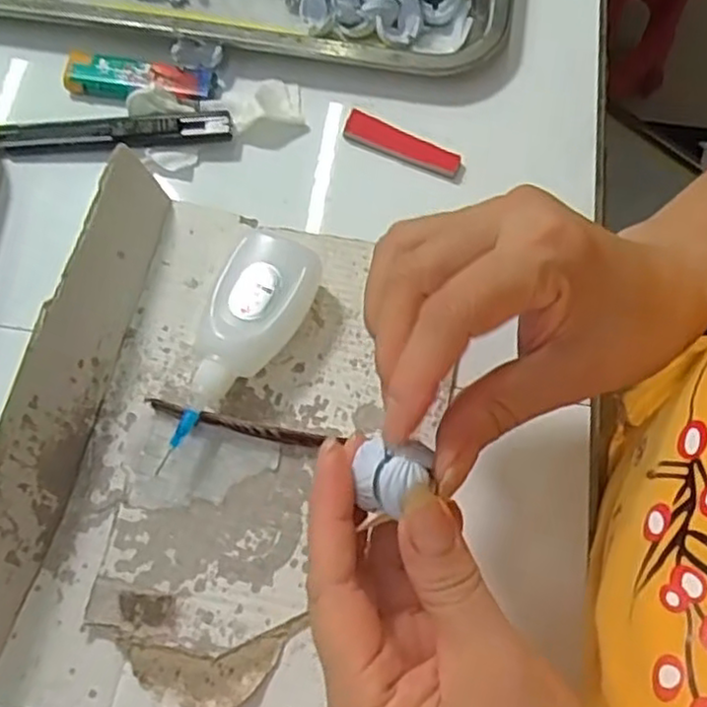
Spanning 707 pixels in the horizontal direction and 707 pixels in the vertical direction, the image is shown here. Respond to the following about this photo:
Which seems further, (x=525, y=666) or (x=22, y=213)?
(x=22, y=213)

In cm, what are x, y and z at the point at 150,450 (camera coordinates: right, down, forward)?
(-9.0, 4.3, 31.3)

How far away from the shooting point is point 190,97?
38.0 centimetres

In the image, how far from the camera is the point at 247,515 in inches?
11.97

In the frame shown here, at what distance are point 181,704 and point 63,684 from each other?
0.049 metres

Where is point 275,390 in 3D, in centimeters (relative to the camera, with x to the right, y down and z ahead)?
(-3.6, 1.7, 32.8)

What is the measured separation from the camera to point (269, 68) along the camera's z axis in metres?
0.388

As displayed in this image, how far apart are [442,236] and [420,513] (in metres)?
0.090

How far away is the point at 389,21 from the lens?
394mm

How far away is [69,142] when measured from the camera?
370 mm

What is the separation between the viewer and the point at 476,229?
0.226 meters

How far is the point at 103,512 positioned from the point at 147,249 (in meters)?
0.123

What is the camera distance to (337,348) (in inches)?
13.25

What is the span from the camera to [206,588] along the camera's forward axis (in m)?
0.293

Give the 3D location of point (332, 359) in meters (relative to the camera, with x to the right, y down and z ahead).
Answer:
(-0.010, 0.003, 0.334)

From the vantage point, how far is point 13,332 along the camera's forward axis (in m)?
0.344

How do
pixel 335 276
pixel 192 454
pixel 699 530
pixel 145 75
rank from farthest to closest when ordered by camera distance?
pixel 145 75
pixel 335 276
pixel 192 454
pixel 699 530

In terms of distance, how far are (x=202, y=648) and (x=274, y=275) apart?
0.523 feet

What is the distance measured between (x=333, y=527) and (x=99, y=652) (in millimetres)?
141

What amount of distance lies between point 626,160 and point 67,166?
0.798 m

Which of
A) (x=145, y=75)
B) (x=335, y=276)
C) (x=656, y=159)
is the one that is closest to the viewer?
(x=335, y=276)

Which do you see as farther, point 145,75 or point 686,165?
point 686,165

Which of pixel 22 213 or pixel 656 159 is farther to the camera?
pixel 656 159
